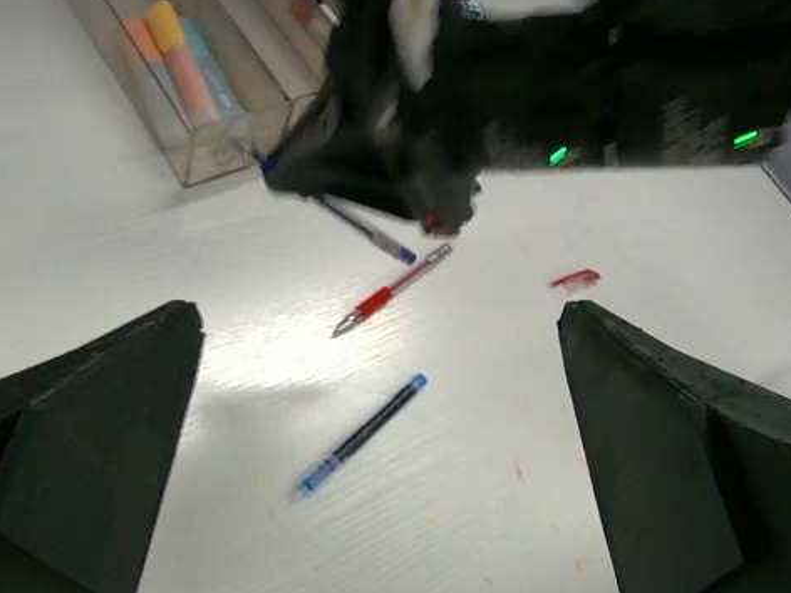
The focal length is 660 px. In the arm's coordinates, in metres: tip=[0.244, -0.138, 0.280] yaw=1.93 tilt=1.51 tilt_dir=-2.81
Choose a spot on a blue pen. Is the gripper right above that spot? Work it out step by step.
Blue pen: pixel (419, 382)
Going straight down, the gripper lands at: (224, 545)
Gap right in the image: about 0.117 m
Gap up in the image: about 0.111 m
Image right, in the arm's axes = (cos(yaw), sin(yaw)) = (cos(1.93), sin(1.93)) = (-0.352, 0.936)
Image up, in the arm's axes = (-sin(yaw), cos(yaw)) = (-0.936, -0.352)
Move = gap right * image right + gap up * image up = 0.117 * (-0.352, 0.936) + 0.111 * (-0.936, -0.352) = (-0.145, 0.070) m
New position = tip + move = (0.244, -0.138) + (-0.145, 0.070) = (0.099, -0.068) m
Distance to move = sqrt((-0.145)^2 + 0.070^2) = 0.161 m
Lined up (within 0.02 m)? 0.161 >= 0.02, so no
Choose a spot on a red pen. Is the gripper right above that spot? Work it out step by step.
Red pen: pixel (382, 295)
Going straight down, the gripper lands at: (224, 545)
Gap right in the image: about 0.088 m
Gap up in the image: about 0.173 m
Image right, in the arm's axes = (cos(yaw), sin(yaw)) = (cos(1.93), sin(1.93)) = (-0.352, 0.936)
Image up, in the arm's axes = (-sin(yaw), cos(yaw)) = (-0.936, -0.352)
Move = gap right * image right + gap up * image up = 0.088 * (-0.352, 0.936) + 0.173 * (-0.936, -0.352) = (-0.193, 0.021) m
New position = tip + move = (0.244, -0.138) + (-0.193, 0.021) = (0.051, -0.117) m
Distance to move = sqrt((-0.193)^2 + 0.021^2) = 0.194 m
Lined up (within 0.02 m)? 0.194 >= 0.02, so no
